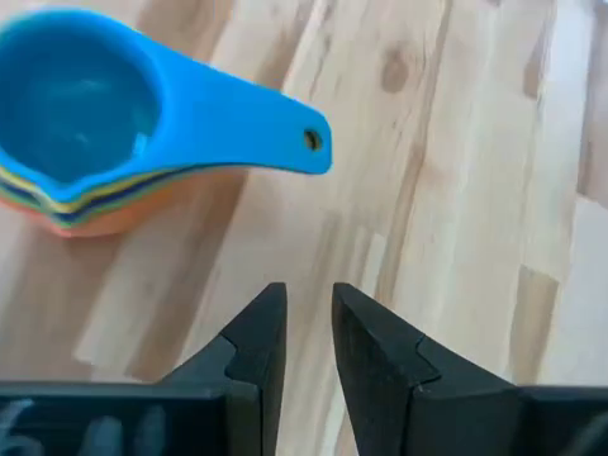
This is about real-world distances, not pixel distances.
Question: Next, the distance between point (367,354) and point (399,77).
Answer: 9.2 inches

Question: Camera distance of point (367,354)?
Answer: 3.0 inches

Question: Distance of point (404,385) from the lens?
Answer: 2.4 inches

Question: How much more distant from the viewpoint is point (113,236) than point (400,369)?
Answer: 4.9 inches

